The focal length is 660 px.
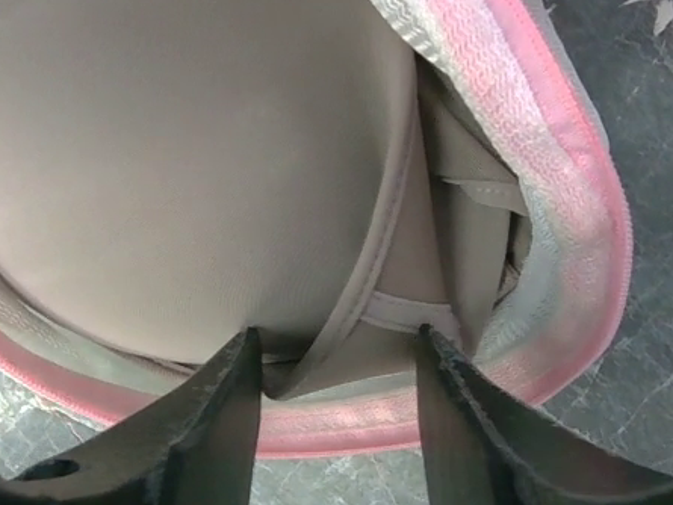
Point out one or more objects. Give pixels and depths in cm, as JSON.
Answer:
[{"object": "bra", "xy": [164, 133], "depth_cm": 14.0}]

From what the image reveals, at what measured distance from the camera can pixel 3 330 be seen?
0.521ft

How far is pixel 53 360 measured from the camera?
16.3 centimetres

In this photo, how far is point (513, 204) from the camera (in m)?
0.135

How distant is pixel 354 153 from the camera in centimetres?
13.4

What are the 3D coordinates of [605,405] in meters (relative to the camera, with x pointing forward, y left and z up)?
(0.172, -0.072, -0.041)

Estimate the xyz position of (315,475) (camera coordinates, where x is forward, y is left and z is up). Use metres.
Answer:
(0.200, 0.007, -0.069)

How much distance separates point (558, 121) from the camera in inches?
4.21

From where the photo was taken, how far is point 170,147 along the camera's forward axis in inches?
5.54

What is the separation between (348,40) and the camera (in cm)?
13.0

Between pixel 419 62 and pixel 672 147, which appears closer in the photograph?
pixel 419 62

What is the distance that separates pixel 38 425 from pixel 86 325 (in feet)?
0.319

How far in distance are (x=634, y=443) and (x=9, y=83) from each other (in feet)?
0.581

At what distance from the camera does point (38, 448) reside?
9.01 inches

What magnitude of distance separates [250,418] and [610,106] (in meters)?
0.117

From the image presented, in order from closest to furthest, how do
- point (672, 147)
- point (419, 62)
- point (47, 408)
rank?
point (419, 62) < point (672, 147) < point (47, 408)

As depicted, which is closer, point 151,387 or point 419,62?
point 419,62

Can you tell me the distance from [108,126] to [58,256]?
0.106 ft
